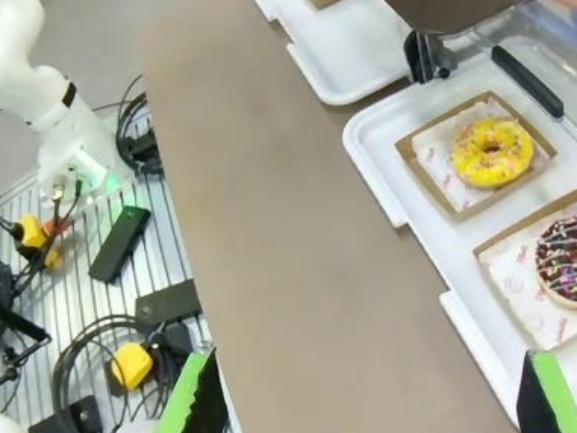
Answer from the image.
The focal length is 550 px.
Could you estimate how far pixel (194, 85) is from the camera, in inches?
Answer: Approximately 35.2 in
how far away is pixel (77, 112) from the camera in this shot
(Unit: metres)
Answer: Approximately 0.982 m
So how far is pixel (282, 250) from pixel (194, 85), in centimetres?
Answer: Approximately 38.9 cm
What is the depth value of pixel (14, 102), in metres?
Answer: Approximately 0.865 m
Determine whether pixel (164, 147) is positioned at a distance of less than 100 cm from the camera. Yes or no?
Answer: Yes
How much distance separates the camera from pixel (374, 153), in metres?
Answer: Approximately 0.663 m
